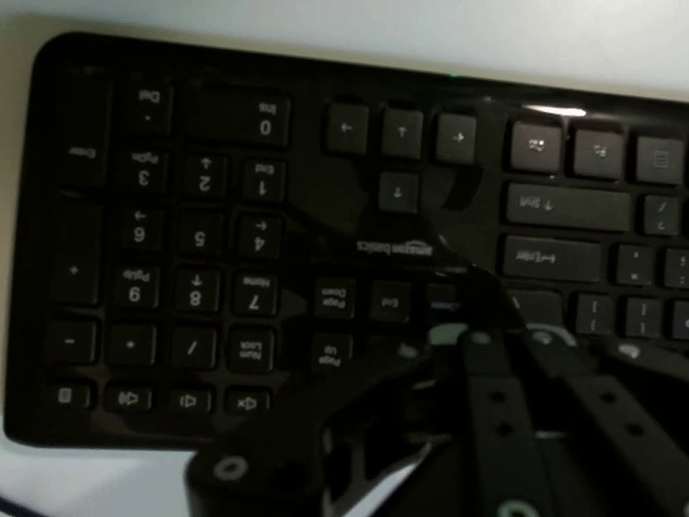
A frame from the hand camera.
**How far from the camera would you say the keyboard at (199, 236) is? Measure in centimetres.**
17.7

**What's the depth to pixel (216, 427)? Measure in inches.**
3.8

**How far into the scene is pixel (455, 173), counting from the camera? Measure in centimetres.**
18.2

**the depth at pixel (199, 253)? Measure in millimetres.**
177

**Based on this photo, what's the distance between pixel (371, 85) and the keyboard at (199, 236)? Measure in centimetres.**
7.8

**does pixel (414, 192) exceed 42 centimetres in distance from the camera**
no

